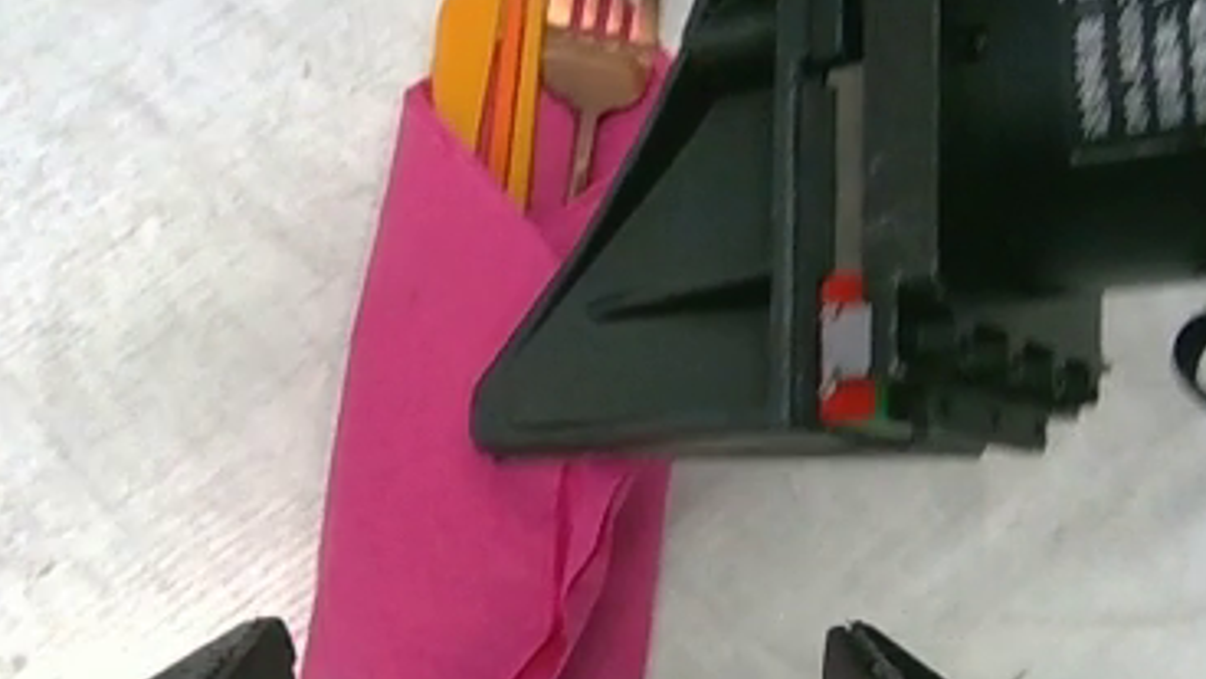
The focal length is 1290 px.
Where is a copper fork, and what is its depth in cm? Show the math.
Pixel: (594, 57)
Opposite edges: (550, 17), (657, 29)
Span in the image = √((657 − 550)² + (29 − 17)²) = 108 px
Actual span ≈ 2.6 cm
Depth = focal length × actual span ÷ span in the image = 1290 × 2.6 ÷ 108 = 31.1 cm
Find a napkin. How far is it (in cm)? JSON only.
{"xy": [486, 592], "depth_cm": 24.0}
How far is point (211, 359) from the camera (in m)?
0.28
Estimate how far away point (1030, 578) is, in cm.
29.9
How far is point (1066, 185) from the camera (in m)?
0.17
